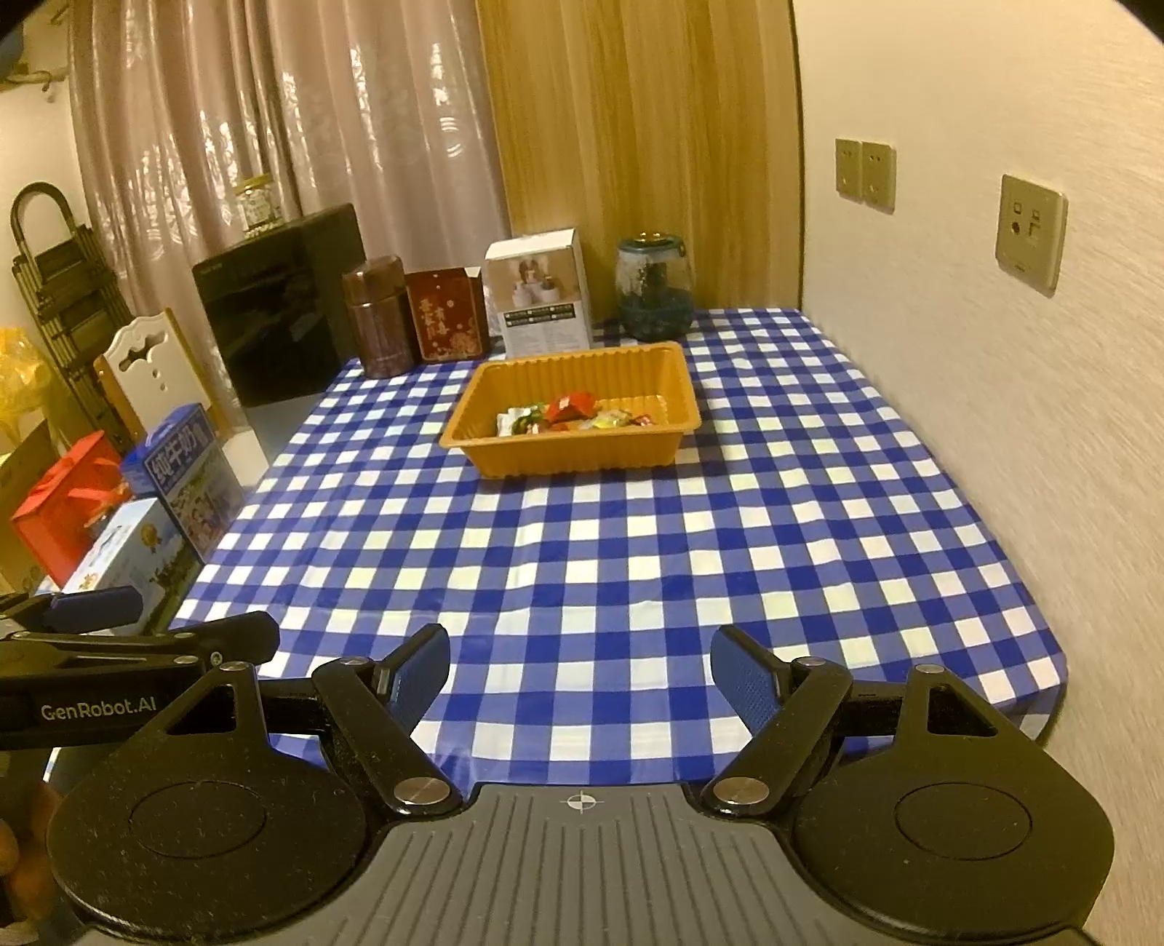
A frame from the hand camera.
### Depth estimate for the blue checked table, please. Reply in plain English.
Its depth is about 500 mm.

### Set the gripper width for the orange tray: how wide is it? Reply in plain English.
roughly 274 mm

